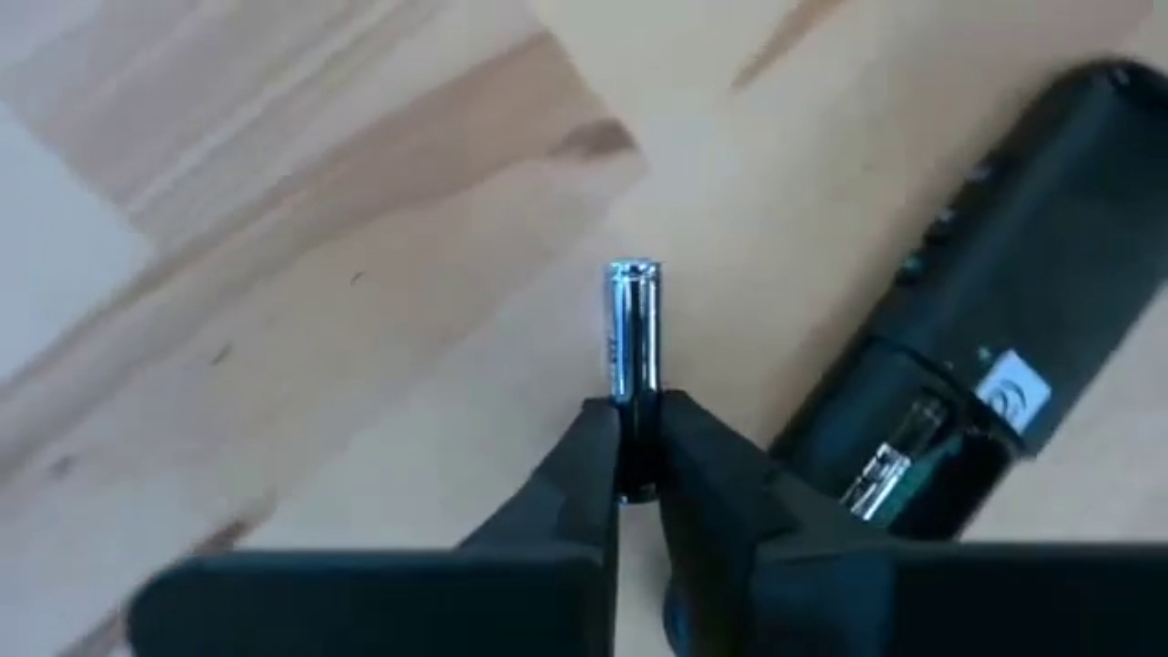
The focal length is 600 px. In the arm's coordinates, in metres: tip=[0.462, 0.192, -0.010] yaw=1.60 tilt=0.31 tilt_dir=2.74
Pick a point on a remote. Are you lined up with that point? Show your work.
Remote: pixel (995, 391)
Going straight down, the gripper lands at: (640, 431)
Error right in the picture ≈ 0.052 m
Error up in the picture ≈ 0.010 m
Picture right, in the arm's axes = (cos(yaw), sin(yaw)) = (cos(1.60), sin(1.60)) = (-0.029, 1.000)
Picture up, in the arm's axes = (-sin(yaw), cos(yaw)) = (-1.000, -0.029)
Move = error right × picture right + error up × picture up = 0.052 × (-0.029, 1.000) + 0.010 × (-1.000, -0.029) = (-0.012, 0.052) m
New position = tip + move = (0.462, 0.192) + (-0.012, 0.052) = (0.450, 0.244) m
Length of the move = √((-0.012)² + 0.052²) = 0.053 m
Lined up (within 0.02 m)? 0.053 ≥ 0.02, so no
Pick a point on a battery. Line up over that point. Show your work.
Battery: pixel (634, 338)
Going straight down, the gripper lands at: (640, 431)
Error right in the picture ≈ -0.003 m
Error up in the picture ≈ 0.018 m
Picture right, in the arm's axes = (cos(yaw), sin(yaw)) = (cos(1.60), sin(1.60)) = (-0.029, 1.000)
Picture up, in the arm's axes = (-sin(yaw), cos(yaw)) = (-1.000, -0.029)
Move = error right × picture right + error up × picture up = -0.003 × (-0.029, 1.000) + 0.018 × (-1.000, -0.029) = (-0.018, -0.004) m
New position = tip + move = (0.462, 0.192) + (-0.018, -0.004) = (0.444, 0.188) m
Length of the move = √((-0.018)² + (-0.004)²) = 0.018 m
Lined up before moving (within 0.02 m)? 0.018 < 0.02, so yes
